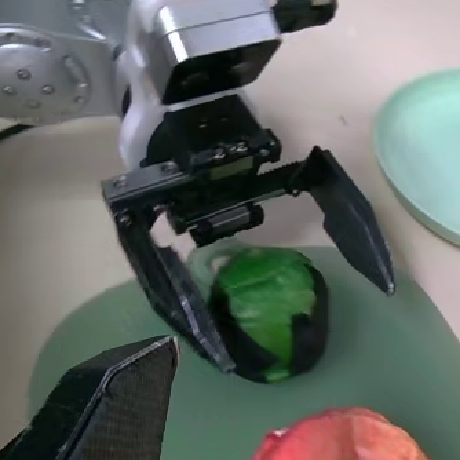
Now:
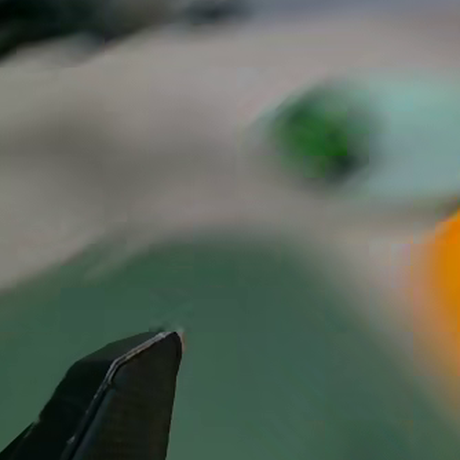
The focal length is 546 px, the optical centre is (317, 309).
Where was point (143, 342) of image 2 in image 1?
on the gripper
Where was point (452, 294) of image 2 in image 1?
out of view
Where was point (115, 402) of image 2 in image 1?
on the gripper
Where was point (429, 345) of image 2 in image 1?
out of view
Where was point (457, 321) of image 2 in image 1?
out of view
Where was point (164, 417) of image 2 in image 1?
on the gripper
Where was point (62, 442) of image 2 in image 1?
on the gripper
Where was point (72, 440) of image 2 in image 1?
on the gripper
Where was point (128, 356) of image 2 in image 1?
on the gripper
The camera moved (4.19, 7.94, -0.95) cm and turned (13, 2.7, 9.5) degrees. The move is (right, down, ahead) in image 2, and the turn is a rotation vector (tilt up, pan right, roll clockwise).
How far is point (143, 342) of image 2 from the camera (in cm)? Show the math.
In image 1: it moves with the camera, so can't triangulate
Estimated depth ≈ 8.6 cm
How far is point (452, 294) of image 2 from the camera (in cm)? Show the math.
In image 1: out of view, so can't triangulate
Estimated depth ≈ 27.5 cm
